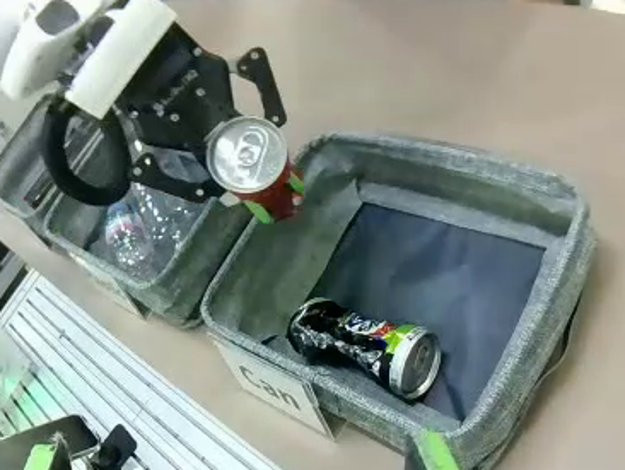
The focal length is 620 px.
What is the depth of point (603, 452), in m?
0.373
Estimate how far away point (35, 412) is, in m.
1.001
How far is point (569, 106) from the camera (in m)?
0.526
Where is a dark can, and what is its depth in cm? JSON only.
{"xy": [398, 354], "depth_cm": 45.1}
